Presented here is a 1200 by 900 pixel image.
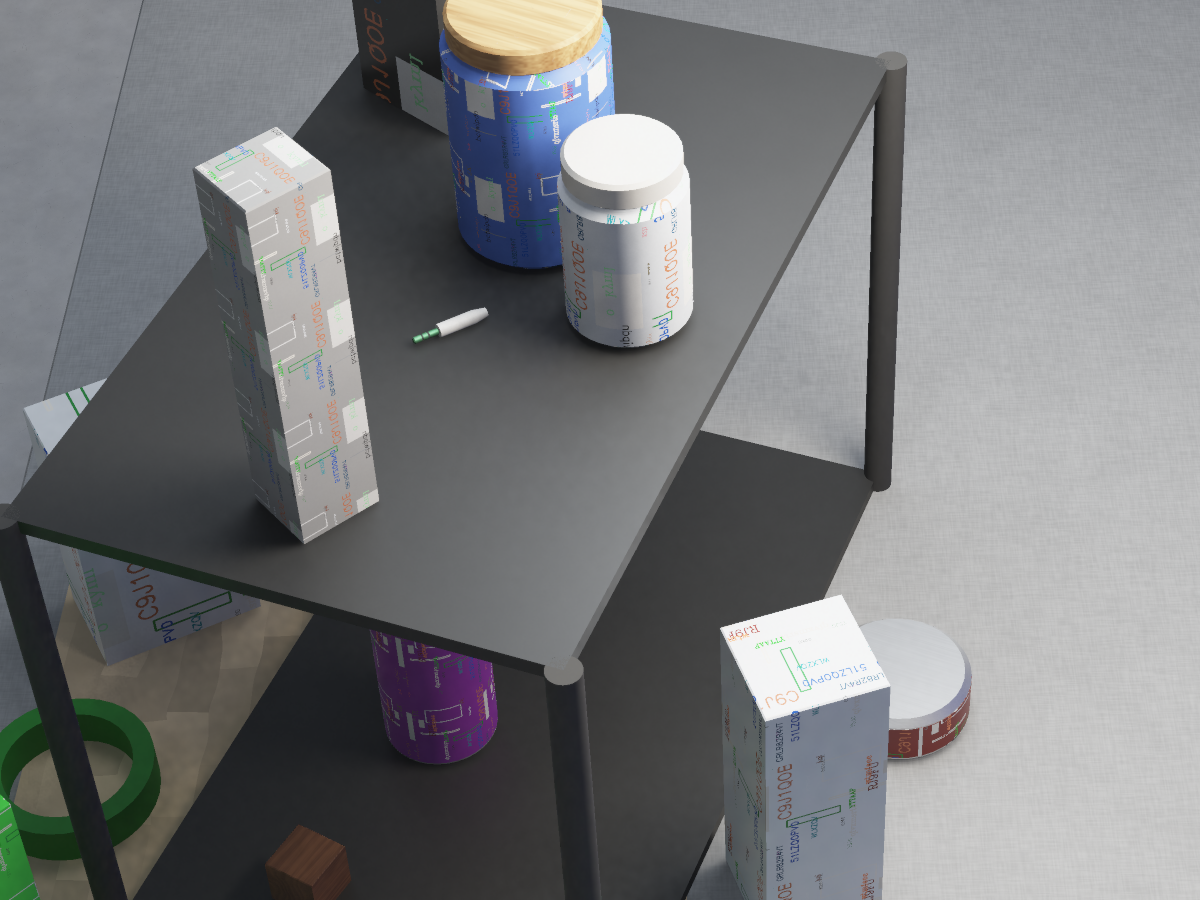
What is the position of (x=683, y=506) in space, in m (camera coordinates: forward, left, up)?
(1.705, -0.053, -0.036)

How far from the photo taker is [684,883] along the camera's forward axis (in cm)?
149.4

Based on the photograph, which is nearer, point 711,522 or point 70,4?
point 711,522

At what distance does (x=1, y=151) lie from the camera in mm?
3308

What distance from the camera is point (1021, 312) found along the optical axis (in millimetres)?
1835

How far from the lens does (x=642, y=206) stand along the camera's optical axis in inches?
50.04

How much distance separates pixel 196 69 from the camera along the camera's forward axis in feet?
6.834

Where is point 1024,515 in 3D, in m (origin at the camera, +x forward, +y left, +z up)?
(1.697, -0.266, -0.041)

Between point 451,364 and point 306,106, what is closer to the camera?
point 451,364

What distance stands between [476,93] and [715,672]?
444mm

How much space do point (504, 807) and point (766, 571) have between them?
0.237 metres

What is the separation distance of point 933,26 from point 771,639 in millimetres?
838

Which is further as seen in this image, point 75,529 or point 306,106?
point 306,106

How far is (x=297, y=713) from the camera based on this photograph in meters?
1.596

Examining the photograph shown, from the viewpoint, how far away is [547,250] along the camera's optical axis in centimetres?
136.6

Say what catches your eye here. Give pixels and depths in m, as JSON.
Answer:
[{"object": "box", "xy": [804, 755], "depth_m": 1.364}, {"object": "jar", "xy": [625, 231], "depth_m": 1.276}]

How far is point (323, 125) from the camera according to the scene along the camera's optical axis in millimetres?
1478

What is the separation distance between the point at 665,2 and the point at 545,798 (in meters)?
0.800
